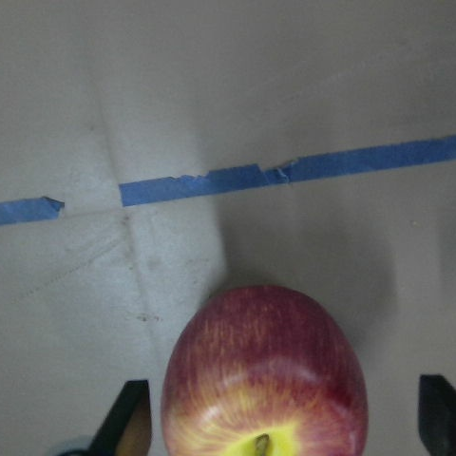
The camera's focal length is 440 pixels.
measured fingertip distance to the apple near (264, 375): 0.025 m.
